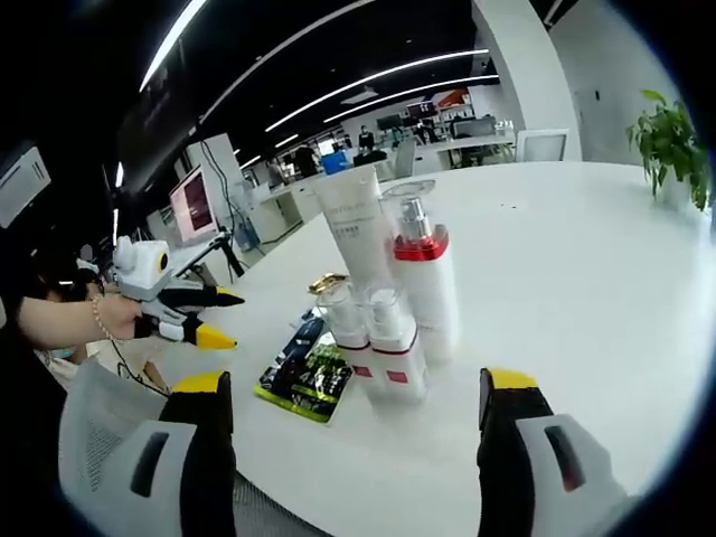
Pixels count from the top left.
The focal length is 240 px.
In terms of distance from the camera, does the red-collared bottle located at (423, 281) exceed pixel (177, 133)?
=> no
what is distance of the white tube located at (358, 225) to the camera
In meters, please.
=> 0.185
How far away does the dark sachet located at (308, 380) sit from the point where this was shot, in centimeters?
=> 24.5
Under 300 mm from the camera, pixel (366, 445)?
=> yes
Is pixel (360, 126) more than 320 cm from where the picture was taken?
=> yes
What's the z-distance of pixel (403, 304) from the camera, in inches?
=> 5.7
